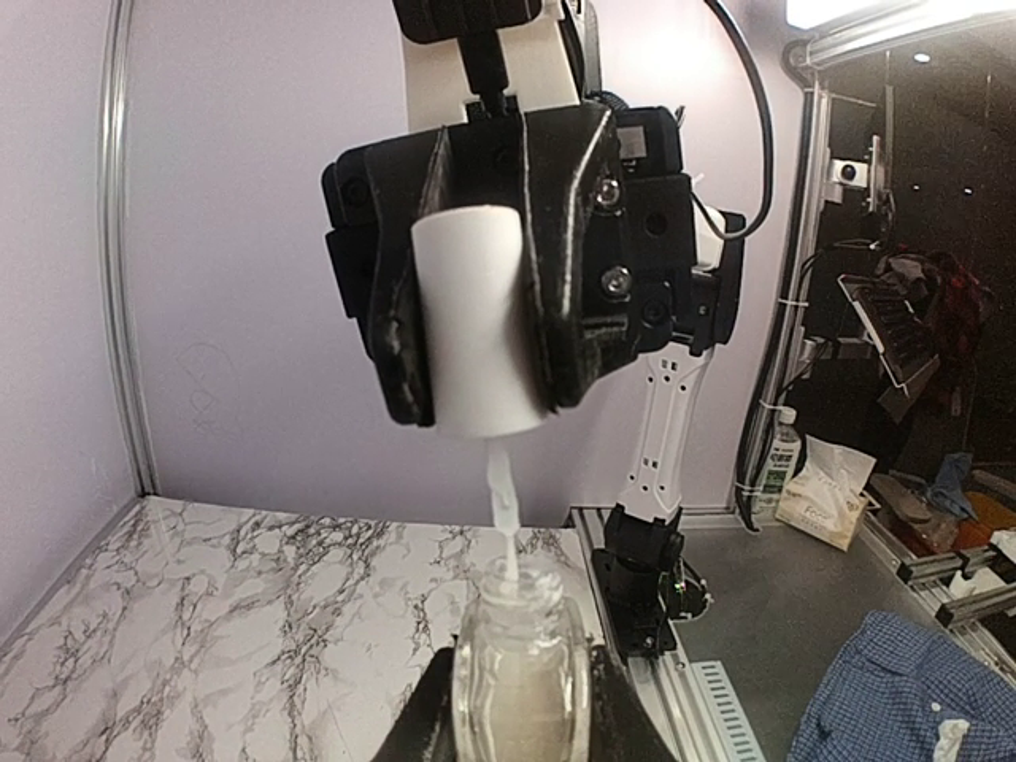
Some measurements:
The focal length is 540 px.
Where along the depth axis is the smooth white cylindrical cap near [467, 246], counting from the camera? 2.7 inches
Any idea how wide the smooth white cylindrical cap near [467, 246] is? 0.5 inches
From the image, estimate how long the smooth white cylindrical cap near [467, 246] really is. 1.2 inches
